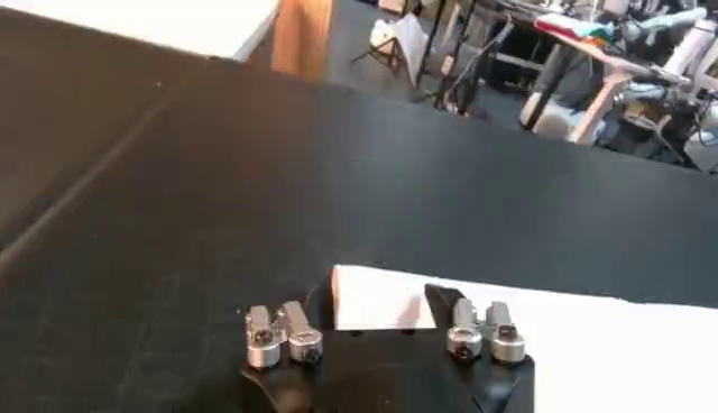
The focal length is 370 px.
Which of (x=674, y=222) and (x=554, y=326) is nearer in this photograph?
(x=554, y=326)

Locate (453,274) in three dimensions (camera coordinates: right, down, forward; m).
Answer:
(0.074, 0.051, 0.281)

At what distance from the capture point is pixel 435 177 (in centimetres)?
38.7

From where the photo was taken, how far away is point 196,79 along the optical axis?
0.440m

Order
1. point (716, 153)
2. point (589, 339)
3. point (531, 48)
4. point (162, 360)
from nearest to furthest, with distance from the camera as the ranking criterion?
point (162, 360) → point (589, 339) → point (716, 153) → point (531, 48)

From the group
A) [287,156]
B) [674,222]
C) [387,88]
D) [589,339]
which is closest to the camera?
[589,339]

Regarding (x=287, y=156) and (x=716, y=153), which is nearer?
(x=287, y=156)

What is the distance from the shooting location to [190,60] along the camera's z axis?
0.474 m

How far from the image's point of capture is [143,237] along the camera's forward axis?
244 mm

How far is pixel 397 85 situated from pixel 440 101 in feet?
2.346

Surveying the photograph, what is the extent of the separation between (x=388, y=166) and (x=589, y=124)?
67.72 inches

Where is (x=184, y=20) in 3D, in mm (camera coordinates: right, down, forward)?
(-283, -306, 605)

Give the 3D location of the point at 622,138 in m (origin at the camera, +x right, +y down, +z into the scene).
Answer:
(2.134, -0.548, 2.951)

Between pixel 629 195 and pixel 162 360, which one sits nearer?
pixel 162 360

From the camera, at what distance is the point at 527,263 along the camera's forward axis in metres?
0.311

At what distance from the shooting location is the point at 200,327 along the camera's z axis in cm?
20.5

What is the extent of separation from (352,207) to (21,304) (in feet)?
0.718

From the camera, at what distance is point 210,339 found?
20.1 centimetres

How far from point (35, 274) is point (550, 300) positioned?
32.9 cm

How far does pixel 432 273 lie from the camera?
0.910 feet

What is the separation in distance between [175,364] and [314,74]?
896 mm

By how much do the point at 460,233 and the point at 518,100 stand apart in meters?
3.685

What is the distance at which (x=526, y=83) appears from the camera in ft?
12.616
